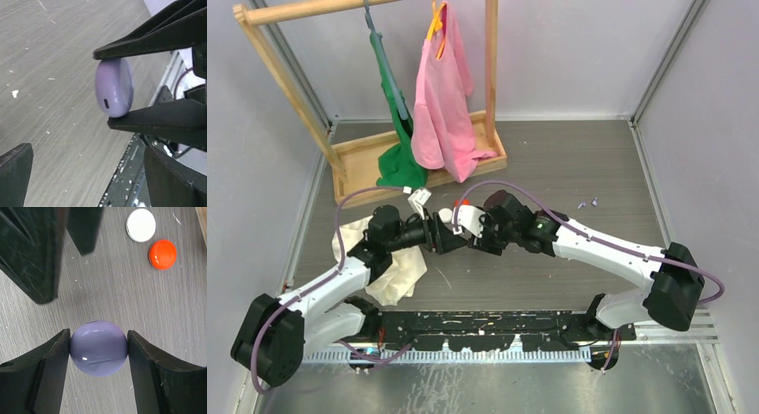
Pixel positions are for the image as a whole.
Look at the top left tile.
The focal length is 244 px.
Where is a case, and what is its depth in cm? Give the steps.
Pixel: (114, 87)
Edges: (111, 59), (117, 117)
Size in the image = √((117 − 111)² + (117 − 59)²) = 58 px
True size ≈ 4.2 cm
Depth = focal length × true size / size in the image = 244 × 4.2 / 58 = 17.7 cm
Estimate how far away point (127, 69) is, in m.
0.181
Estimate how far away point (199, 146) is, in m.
0.158
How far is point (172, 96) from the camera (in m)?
0.604
